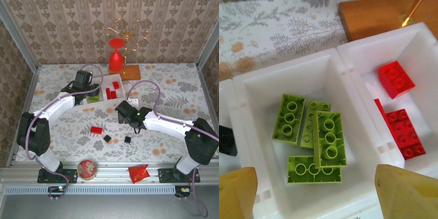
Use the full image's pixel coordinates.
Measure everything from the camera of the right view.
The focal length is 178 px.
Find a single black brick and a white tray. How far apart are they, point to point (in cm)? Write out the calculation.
Single black brick: at (222, 140), depth ≈ 22.2 cm
White tray: at (345, 68), depth ≈ 19.7 cm
Gap across the image ≈ 17.1 cm
Depth gap = 22.2 − 19.7 = 2.5 cm
Total distance = √(gap across the image² + depth gap²) = √(17.1² + 2.5²) = 17.3 cm
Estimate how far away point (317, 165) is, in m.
0.194
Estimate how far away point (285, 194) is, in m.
0.214
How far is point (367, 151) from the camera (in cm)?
18.6
